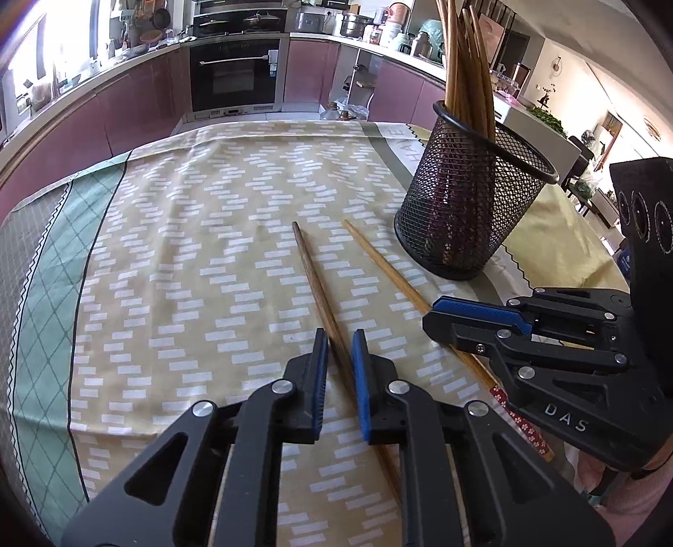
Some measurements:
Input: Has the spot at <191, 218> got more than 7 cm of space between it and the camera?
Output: yep
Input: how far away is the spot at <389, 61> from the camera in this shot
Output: approximately 91.9 cm
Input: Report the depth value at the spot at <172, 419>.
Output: approximately 8.8 cm
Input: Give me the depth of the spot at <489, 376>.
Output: approximately 12.8 cm
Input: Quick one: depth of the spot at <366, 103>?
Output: approximately 137.4 cm
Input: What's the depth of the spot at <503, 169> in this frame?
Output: approximately 10.2 cm
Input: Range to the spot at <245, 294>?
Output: approximately 13.7 cm
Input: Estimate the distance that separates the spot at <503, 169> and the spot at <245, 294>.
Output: approximately 15.1 cm
